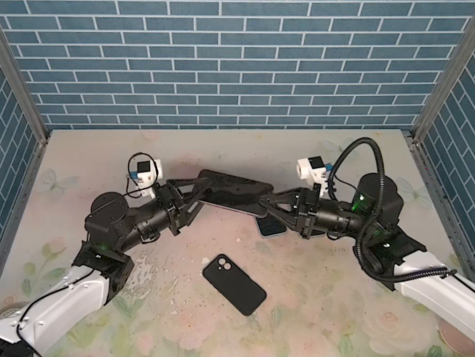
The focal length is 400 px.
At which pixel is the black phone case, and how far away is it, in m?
(238, 286), 0.927 m
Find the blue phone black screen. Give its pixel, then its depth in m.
(266, 228), 1.004 m
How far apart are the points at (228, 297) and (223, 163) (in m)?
0.409
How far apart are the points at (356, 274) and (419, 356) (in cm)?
20.5
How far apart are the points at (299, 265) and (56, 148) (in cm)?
79.9
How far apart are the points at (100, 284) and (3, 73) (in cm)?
75.4
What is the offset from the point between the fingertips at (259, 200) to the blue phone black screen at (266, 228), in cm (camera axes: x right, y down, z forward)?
4.9, 9.5, 28.4
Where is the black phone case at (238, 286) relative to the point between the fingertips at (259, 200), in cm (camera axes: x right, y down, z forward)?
-2.8, 21.9, 20.8
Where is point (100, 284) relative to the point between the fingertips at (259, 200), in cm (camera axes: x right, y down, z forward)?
-25.1, 11.6, -12.9
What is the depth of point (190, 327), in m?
0.864
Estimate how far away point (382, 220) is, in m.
0.603
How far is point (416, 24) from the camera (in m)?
0.991
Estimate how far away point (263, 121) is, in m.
1.246
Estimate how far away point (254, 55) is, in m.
1.055
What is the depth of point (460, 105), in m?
1.081
